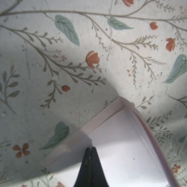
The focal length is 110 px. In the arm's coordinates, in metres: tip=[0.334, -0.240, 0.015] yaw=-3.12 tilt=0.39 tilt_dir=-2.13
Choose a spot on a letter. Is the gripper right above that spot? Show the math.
Letter: at (118, 146)
Where the gripper would land: (88, 151)
Error right in the picture ≈ 0.031 m
Error up in the picture ≈ 0.001 m
Picture right, in the arm's axes = (cos(yaw), sin(yaw)) = (cos(-3.12), sin(-3.12)) = (-1.000, -0.022)
Picture up, in the arm's axes = (-sin(yaw), cos(yaw)) = (0.022, -1.000)
Move = error right * picture right + error up * picture up = 0.031 * (-1.000, -0.022) + 0.001 * (0.022, -1.000) = (-0.031, -0.002) m
Target = tip + move = (0.334, -0.240) + (-0.031, -0.002) = (0.303, -0.242) m
Length of the move = sqrt((-0.031)^2 + (-0.002)^2) = 0.031 m
Lined up (within 0.02 m)? 0.031 >= 0.02, so no
